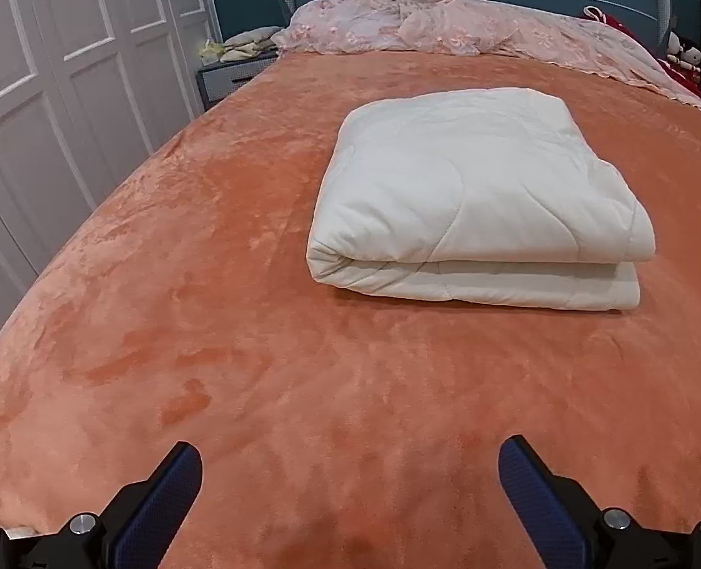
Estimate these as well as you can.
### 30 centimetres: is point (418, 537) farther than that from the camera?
Nope.

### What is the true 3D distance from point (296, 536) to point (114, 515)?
~13.4 centimetres.

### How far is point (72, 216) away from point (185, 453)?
~125.4 centimetres.

